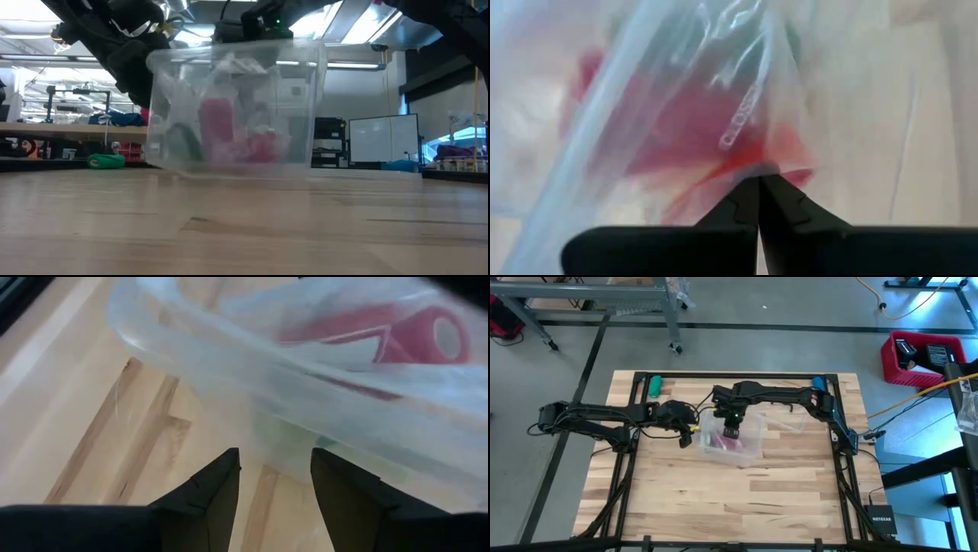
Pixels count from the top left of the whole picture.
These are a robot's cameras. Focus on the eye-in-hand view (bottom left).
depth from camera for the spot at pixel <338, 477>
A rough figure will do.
8 centimeters

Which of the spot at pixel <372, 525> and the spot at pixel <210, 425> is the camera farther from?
the spot at pixel <210, 425>

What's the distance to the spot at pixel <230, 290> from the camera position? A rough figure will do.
31 centimeters

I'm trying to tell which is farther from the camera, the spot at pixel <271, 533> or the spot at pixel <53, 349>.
the spot at pixel <53, 349>

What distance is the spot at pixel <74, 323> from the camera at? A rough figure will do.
29 centimeters

